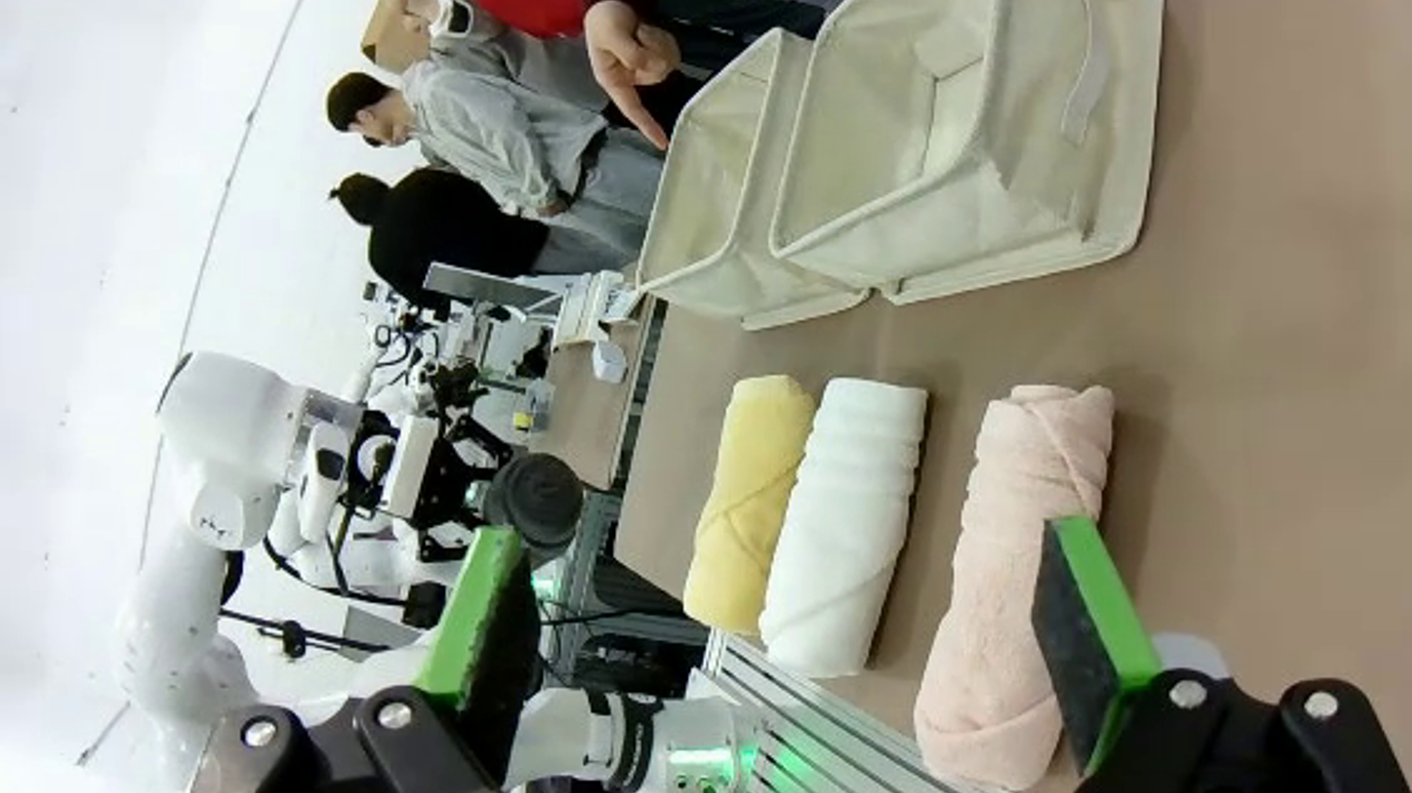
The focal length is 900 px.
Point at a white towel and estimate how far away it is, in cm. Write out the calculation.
Pixel: (842, 534)
Opposite edges: (803, 674), (885, 383)
Span in pixels = sqrt((885 - 803)^2 + (674 - 383)^2) = 302 px
Real span: about 21.1 cm
Depth = focal length * real span / span in pixels = 900 * 21.1 / 302 = 62.9 cm
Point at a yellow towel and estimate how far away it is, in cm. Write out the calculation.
Pixel: (764, 421)
Opposite edges: (713, 626), (780, 375)
Span in pixels = sqrt((780 - 713)^2 + (626 - 375)^2) = 260 px
Real span: about 22.5 cm
Depth = focal length * real span / span in pixels = 900 * 22.5 / 260 = 77.9 cm
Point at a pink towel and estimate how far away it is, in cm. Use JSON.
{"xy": [987, 721], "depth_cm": 41.1}
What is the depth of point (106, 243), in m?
4.067
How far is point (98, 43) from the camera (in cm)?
411.2
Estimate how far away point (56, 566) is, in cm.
360.3
